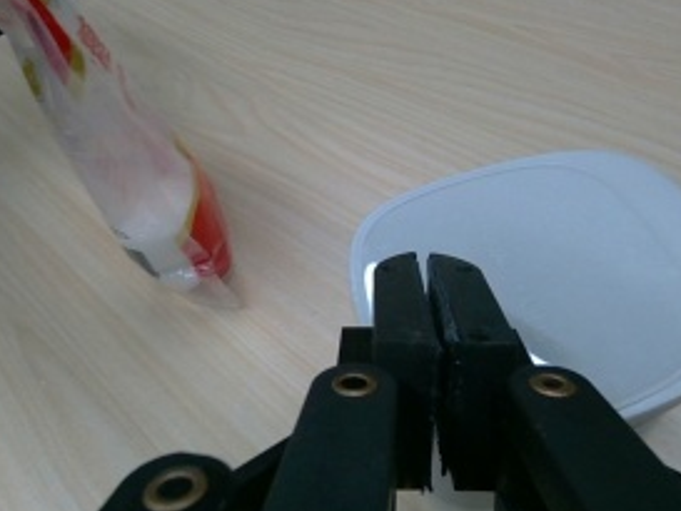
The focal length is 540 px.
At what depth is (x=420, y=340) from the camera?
3.12 inches

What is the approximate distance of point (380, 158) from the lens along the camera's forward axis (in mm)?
322

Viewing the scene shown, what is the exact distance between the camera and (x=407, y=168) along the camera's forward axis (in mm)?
313

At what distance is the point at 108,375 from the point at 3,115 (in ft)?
0.857

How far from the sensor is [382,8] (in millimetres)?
423

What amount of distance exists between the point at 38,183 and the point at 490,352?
362 mm

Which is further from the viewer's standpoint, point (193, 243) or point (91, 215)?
point (91, 215)

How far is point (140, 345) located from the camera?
0.272 m

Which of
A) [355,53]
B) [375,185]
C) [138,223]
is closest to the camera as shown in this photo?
[138,223]

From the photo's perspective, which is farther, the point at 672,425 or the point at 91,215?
the point at 91,215

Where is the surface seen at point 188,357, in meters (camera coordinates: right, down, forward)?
(-0.072, 0.049, 0.262)

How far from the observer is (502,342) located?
77 millimetres

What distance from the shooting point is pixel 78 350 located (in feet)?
0.907

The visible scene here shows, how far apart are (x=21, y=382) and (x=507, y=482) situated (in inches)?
10.50

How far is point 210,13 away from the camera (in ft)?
1.513

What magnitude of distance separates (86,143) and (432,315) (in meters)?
0.160

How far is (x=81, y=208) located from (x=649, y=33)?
1.260 feet

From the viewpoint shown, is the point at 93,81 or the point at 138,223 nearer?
the point at 93,81

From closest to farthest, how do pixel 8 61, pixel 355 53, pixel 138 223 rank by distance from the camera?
pixel 138 223, pixel 355 53, pixel 8 61

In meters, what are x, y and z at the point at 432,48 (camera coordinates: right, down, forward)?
(0.066, -0.146, 0.379)

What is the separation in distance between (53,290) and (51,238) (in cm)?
4.1

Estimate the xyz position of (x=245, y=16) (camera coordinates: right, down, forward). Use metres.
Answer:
(-0.076, -0.195, 0.450)

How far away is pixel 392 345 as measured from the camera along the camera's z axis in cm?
7.9
